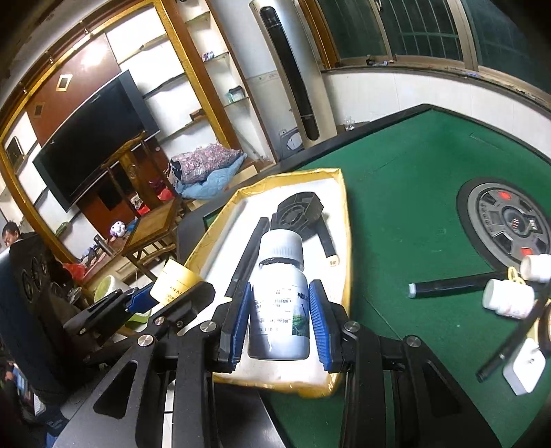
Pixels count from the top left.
For my lab report, what is the width of the white bottle @ (280, 310)?

Approximately 28 mm.

